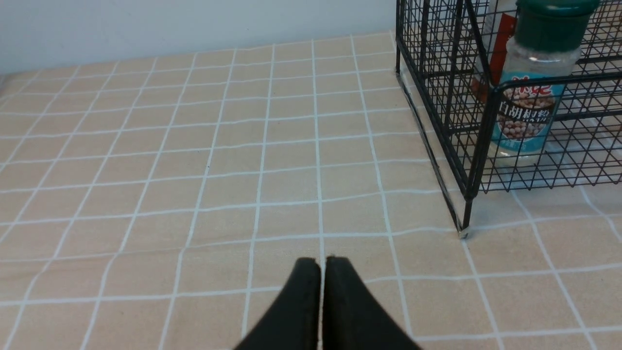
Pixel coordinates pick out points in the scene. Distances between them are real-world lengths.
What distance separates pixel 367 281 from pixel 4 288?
0.794 ft

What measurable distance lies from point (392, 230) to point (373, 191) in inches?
1.64

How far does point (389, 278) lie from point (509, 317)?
0.232ft

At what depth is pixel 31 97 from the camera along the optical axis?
19.54 inches

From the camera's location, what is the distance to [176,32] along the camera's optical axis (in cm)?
54.5

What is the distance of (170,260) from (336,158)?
15.6 cm

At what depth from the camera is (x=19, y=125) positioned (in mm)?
455

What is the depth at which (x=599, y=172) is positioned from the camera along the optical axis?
1.053 ft

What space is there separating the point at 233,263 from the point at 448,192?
16.5 cm

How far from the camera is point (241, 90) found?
0.47m

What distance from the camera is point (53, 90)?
0.51m

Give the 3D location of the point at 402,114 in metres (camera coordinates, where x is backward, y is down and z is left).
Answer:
(-0.414, -0.062, -0.084)

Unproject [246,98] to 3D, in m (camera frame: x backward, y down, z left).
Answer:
(-0.458, -0.085, 0.070)

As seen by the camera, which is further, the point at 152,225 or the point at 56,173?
the point at 56,173

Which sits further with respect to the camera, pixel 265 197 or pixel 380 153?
pixel 380 153

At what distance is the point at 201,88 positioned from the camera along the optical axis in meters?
0.48

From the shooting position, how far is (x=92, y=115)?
45.8cm

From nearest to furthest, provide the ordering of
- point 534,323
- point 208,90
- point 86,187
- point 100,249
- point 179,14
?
point 534,323 → point 100,249 → point 86,187 → point 208,90 → point 179,14

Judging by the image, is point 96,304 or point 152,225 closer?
point 96,304

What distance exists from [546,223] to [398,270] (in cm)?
10.9

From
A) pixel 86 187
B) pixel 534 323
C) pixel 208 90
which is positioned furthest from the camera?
pixel 208 90

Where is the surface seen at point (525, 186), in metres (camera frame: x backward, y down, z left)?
(-0.327, 0.005, -0.158)

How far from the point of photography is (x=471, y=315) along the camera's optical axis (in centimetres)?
25.5
